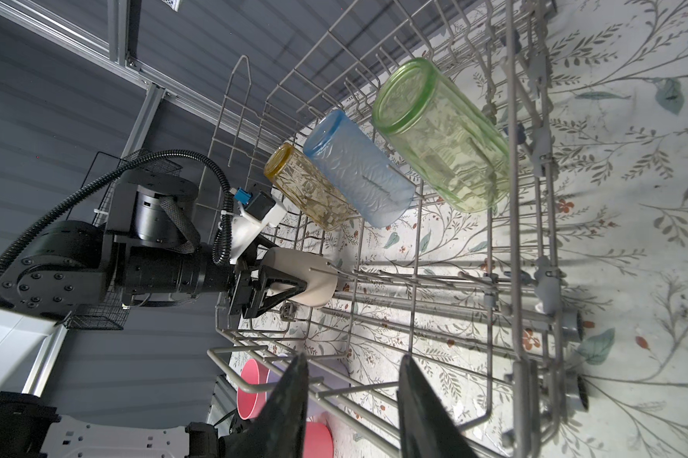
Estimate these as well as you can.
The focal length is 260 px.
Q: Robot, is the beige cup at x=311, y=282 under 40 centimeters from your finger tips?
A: Yes
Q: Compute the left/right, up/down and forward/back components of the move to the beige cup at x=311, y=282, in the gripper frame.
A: Left by 6.5 centimeters / down by 15.5 centimeters / forward by 23.8 centimeters
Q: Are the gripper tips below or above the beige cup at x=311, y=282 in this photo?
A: Below
